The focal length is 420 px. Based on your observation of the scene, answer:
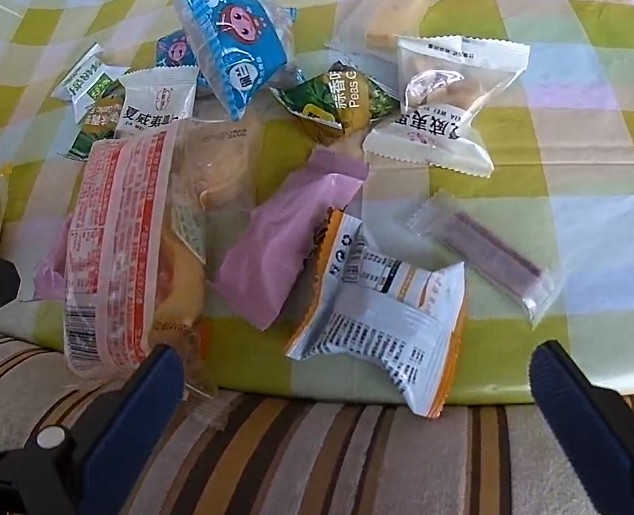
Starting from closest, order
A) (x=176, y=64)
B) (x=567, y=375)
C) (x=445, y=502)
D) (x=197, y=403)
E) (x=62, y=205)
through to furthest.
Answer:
(x=567, y=375)
(x=445, y=502)
(x=197, y=403)
(x=176, y=64)
(x=62, y=205)

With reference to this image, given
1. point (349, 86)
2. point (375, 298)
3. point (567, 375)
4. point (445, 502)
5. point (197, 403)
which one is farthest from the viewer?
point (349, 86)

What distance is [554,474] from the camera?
4.37 inches

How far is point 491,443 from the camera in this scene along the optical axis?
127 mm

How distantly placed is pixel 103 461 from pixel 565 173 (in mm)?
206

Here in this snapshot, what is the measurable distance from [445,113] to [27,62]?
1.495 ft

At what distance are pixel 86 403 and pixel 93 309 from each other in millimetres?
54

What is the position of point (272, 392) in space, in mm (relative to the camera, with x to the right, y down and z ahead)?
(-19, 57, 171)

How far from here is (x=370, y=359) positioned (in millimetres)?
142

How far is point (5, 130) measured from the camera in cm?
32.4

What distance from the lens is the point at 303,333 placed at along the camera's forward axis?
155mm

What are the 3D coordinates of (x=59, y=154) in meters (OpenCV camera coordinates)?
(-0.201, -0.075, 0.274)

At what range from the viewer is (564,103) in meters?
0.185

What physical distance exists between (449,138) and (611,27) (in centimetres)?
17.4

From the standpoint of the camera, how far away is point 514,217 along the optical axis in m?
0.169

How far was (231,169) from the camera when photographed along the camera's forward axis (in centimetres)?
19.9

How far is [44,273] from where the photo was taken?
0.178 m

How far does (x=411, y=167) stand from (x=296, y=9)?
0.169m

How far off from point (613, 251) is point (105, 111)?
303 mm

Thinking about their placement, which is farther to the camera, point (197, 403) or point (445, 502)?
point (197, 403)

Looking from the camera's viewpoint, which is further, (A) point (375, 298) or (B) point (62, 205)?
(B) point (62, 205)

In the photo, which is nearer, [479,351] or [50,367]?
[479,351]

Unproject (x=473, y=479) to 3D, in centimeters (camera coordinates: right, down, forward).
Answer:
(4.8, 7.3, 11.5)
